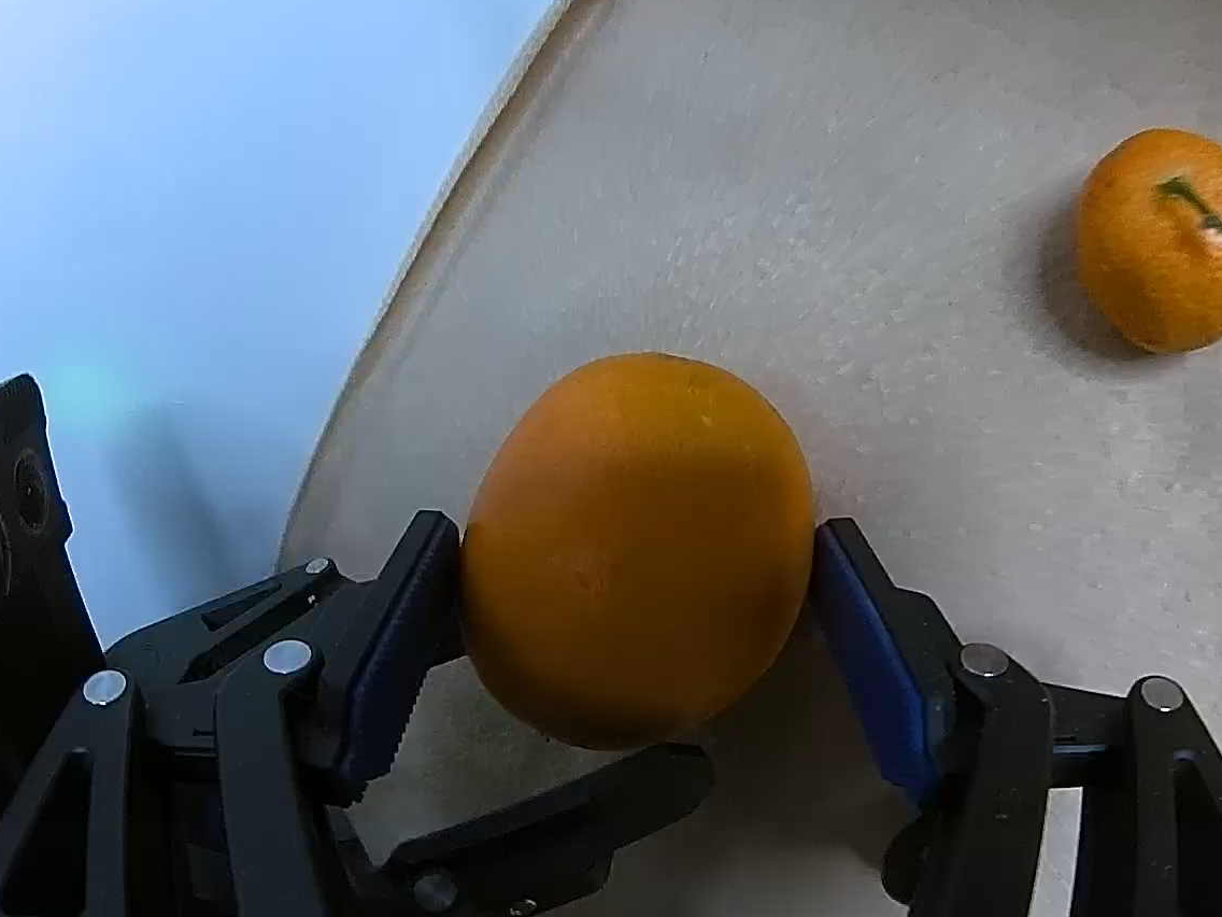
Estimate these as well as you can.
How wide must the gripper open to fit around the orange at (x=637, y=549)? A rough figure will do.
That'd be about 57 mm.
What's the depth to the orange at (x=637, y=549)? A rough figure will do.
It's roughly 93 mm from the lens.
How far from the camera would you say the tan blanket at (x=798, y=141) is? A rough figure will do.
Roughly 143 mm from the viewpoint.
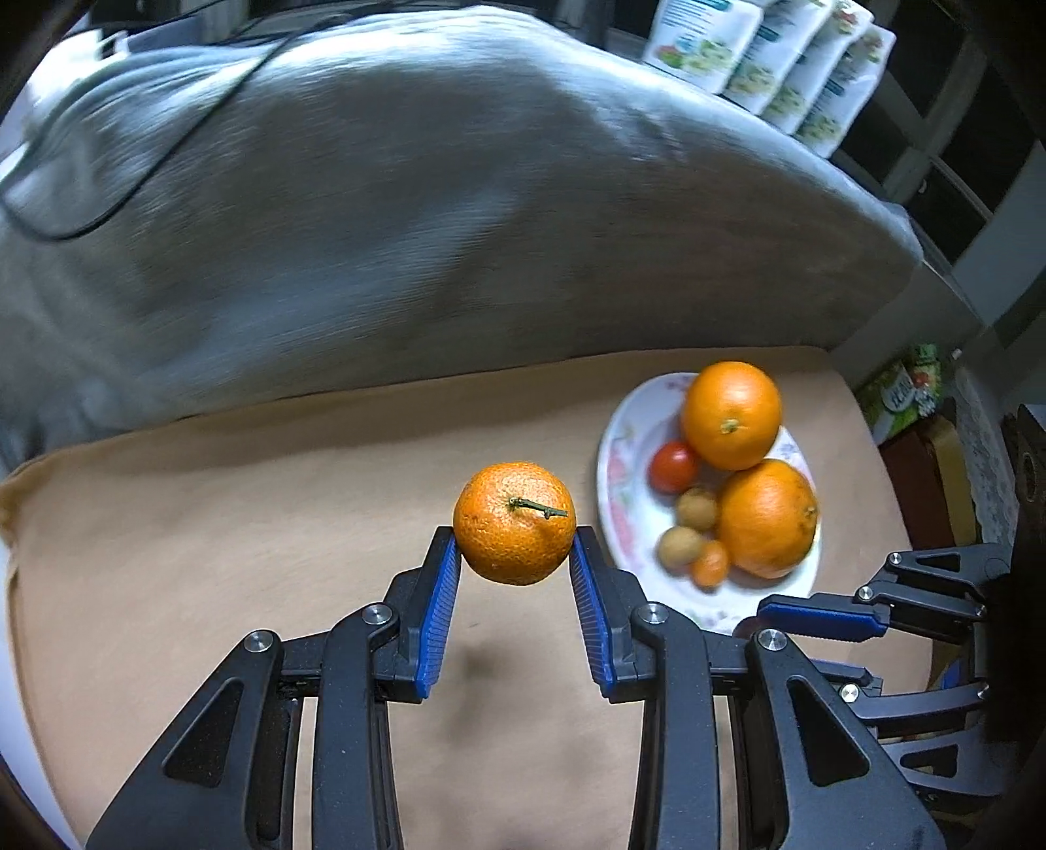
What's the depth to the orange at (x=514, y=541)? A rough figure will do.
It's roughly 101 mm from the lens.
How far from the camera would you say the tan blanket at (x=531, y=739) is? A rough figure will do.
Roughly 167 mm from the viewpoint.
